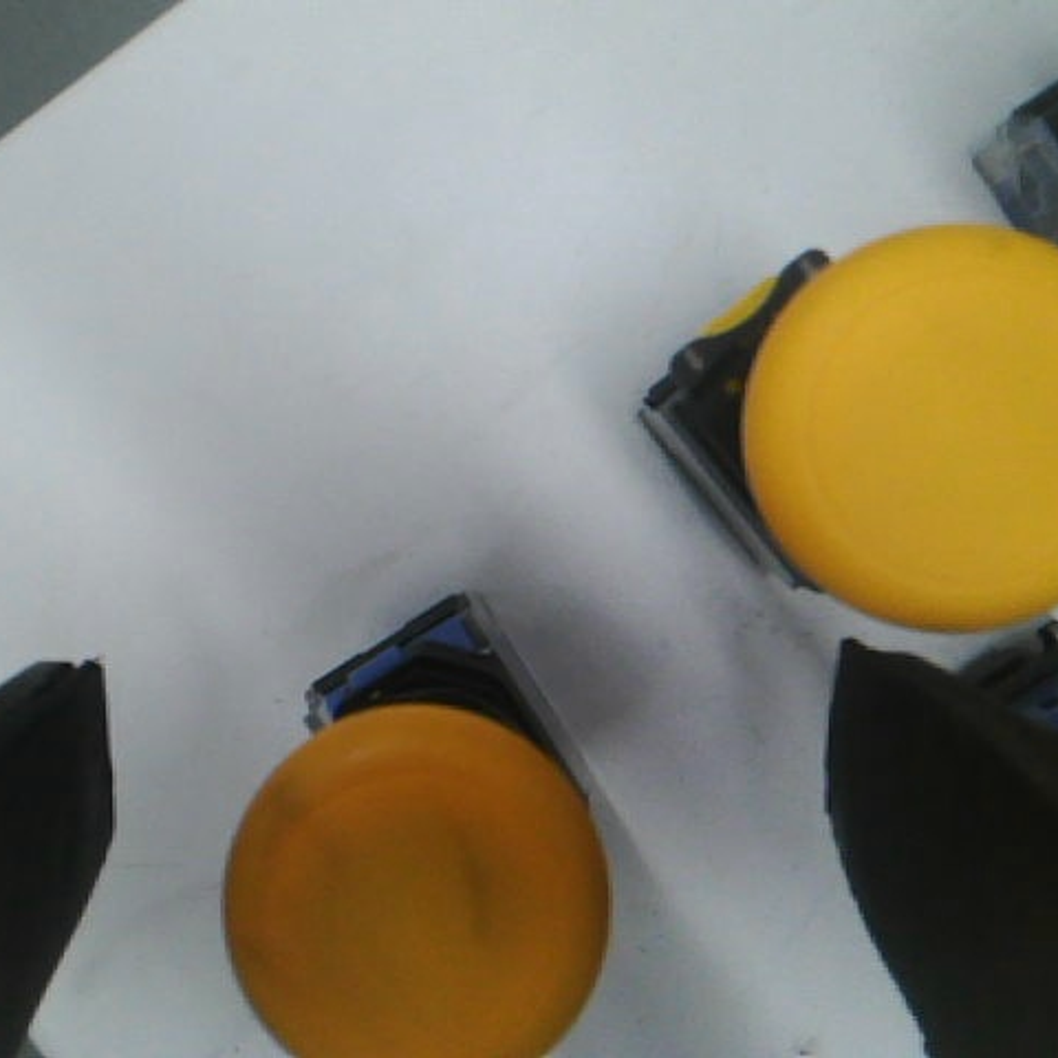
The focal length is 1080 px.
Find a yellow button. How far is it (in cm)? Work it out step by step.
Location: (953, 406)
Opposite edges: (953, 228), (953, 629)
Apparent size = 629 - 228 = 401 px
Real size ≈ 3.7 cm
Distance = focal length * real size / apparent size = 1080 * 3.7 / 401 = 10.0 cm
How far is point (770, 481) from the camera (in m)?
0.10
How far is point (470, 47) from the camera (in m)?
0.17
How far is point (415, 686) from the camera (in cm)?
14.2
